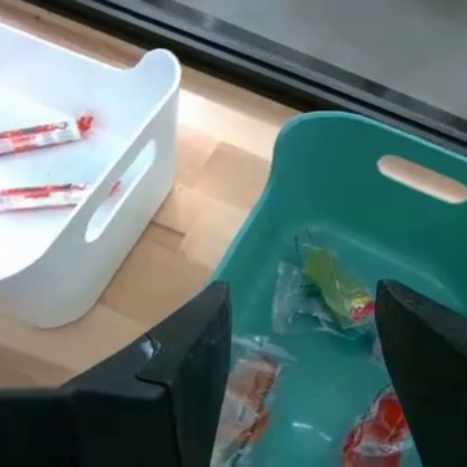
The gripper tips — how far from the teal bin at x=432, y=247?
That's about 5.8 in.

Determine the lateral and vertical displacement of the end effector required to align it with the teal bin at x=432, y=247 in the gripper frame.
The gripper should go 3.0 in right and 1.4 in down.

